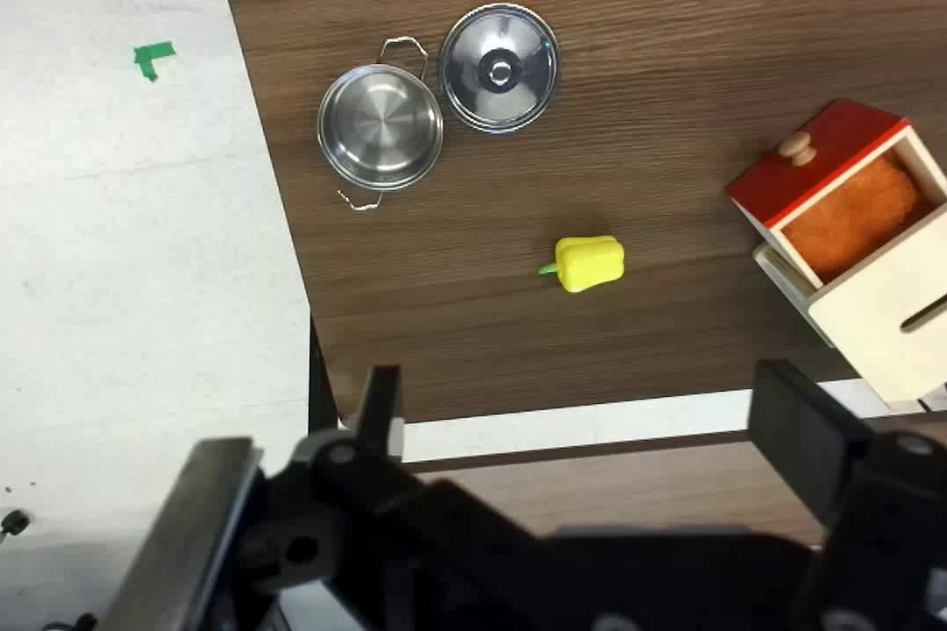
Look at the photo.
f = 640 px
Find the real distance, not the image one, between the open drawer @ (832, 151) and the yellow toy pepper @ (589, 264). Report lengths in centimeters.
about 20.5 cm
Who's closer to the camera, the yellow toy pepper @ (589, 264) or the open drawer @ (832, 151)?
the open drawer
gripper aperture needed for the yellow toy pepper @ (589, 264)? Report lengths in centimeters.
about 4.9 cm
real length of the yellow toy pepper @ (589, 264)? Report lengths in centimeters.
about 7.7 cm
